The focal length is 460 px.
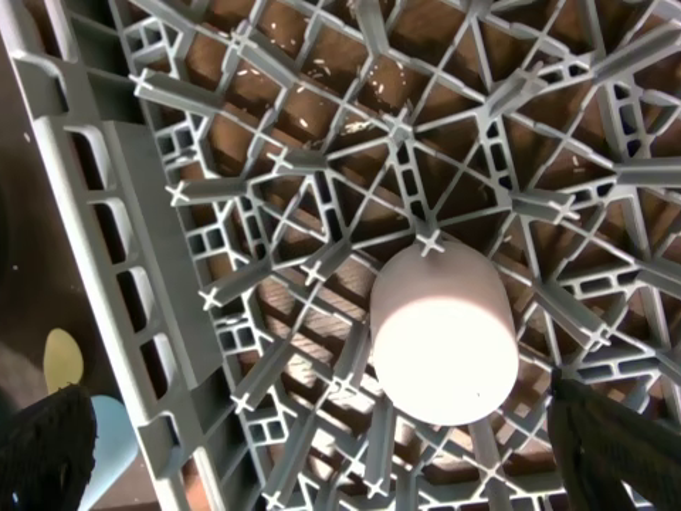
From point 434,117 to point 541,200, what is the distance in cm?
7.4

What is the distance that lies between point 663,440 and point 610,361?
0.221 meters

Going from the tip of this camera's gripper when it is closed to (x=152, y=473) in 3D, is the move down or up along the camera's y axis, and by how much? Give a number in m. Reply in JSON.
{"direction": "down", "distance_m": 0.077}

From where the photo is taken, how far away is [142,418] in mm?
225

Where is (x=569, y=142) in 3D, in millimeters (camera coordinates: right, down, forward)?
(121, -60, 250)

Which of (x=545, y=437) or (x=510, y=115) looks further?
(x=545, y=437)

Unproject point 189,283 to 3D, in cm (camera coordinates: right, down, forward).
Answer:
(-9.6, 1.8, 28.7)

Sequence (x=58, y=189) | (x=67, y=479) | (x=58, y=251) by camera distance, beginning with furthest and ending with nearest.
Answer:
1. (x=58, y=251)
2. (x=58, y=189)
3. (x=67, y=479)

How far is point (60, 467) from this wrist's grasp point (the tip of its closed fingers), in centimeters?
4.7

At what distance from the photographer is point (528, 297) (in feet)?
0.898

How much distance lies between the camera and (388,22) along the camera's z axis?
26.0 centimetres

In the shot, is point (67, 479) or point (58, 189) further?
point (58, 189)

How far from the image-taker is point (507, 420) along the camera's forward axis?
0.286 metres

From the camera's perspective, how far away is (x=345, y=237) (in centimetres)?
27.7

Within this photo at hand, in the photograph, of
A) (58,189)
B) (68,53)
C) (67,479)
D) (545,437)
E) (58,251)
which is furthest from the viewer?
(58,251)

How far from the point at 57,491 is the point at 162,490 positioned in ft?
0.566

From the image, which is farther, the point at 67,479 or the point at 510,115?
the point at 510,115

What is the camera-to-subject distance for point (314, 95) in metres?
0.278

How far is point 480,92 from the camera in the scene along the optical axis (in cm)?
25.4

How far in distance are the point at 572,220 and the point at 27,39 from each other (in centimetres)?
29.4

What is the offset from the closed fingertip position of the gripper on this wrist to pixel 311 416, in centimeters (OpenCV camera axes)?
(-1.3, 7.0, 20.3)

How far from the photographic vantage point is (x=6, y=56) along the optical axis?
0.308 metres

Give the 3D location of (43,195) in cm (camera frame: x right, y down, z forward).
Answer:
(-21.7, -4.4, 32.1)

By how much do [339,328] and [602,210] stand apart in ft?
0.541

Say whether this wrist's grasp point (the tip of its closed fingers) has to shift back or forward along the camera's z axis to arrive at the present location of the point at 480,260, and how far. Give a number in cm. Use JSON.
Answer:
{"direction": "forward", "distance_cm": 14.6}

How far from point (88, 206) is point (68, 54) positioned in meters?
0.086

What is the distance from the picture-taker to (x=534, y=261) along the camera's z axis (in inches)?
10.39
